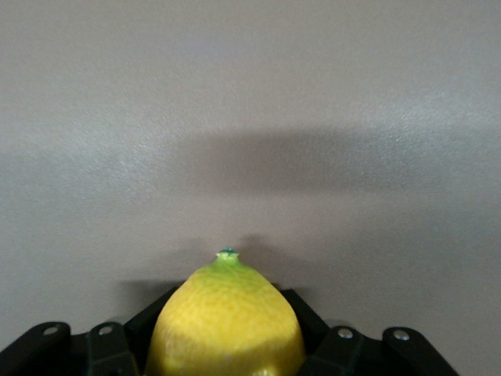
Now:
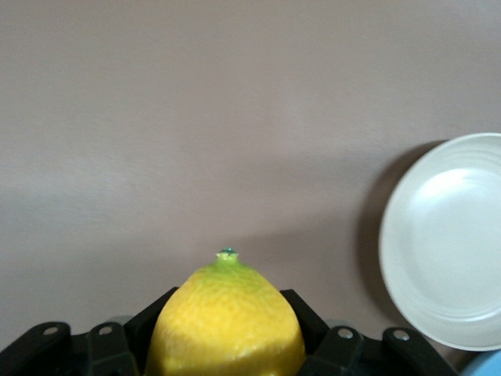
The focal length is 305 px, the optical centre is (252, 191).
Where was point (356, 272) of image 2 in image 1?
out of view
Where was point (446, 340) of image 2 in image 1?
out of view
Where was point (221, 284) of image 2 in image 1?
moved
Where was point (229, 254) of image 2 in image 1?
moved
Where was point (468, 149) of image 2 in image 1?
out of view
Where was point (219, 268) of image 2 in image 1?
moved
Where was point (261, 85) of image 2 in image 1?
out of view
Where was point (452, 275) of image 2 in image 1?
out of view
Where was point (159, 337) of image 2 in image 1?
on the gripper
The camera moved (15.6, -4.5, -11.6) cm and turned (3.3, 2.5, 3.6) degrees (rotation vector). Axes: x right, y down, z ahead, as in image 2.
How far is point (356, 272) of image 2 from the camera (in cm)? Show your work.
In image 1: out of view, so can't triangulate
Depth ≈ 28.7 cm
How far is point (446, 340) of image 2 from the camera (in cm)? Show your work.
In image 1: out of view, so can't triangulate
Depth ≈ 27.1 cm
